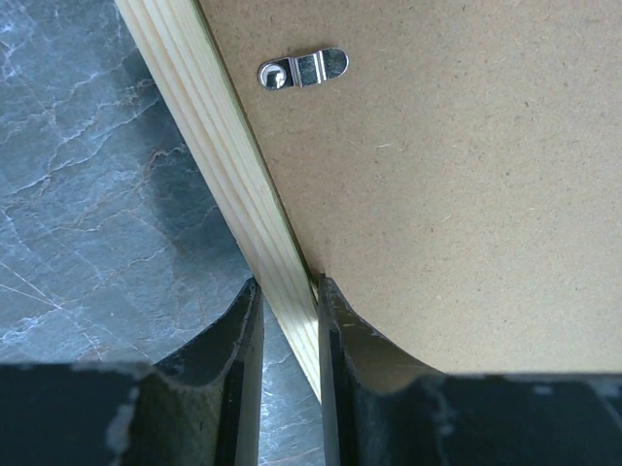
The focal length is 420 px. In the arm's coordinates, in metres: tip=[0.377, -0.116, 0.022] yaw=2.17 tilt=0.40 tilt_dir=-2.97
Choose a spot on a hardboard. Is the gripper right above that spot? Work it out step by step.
Hardboard: at (487, 165)
Where the gripper would land: (292, 283)
Error right in the image ≈ 0.073 m
Error up in the image ≈ 0.037 m
Image right, in the arm's axes = (cos(yaw), sin(yaw)) = (cos(2.17), sin(2.17)) = (-0.564, 0.826)
Image up, in the arm's axes = (-sin(yaw), cos(yaw)) = (-0.826, -0.564)
Move = error right × image right + error up × image up = 0.073 × (-0.564, 0.826) + 0.037 × (-0.826, -0.564) = (-0.072, 0.039) m
Goal = tip + move = (0.377, -0.116) + (-0.072, 0.039) = (0.305, -0.077) m
Length of the move = √((-0.072)² + 0.039²) = 0.082 m
Lined up (within 0.02 m)? 0.082 ≥ 0.02, so no
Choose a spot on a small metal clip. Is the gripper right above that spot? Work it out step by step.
Small metal clip: at (301, 72)
Where the gripper would land: (292, 283)
Error right in the image ≈ 0.005 m
Error up in the image ≈ 0.071 m
Image right, in the arm's axes = (cos(yaw), sin(yaw)) = (cos(2.17), sin(2.17)) = (-0.564, 0.826)
Image up, in the arm's axes = (-sin(yaw), cos(yaw)) = (-0.826, -0.564)
Move = error right × image right + error up × image up = 0.005 × (-0.564, 0.826) + 0.071 × (-0.826, -0.564) = (-0.061, -0.036) m
Goal = tip + move = (0.377, -0.116) + (-0.061, -0.036) = (0.316, -0.152) m
Length of the move = √((-0.061)² + (-0.036)²) = 0.071 m
Lined up (within 0.02 m)? 0.071 ≥ 0.02, so no
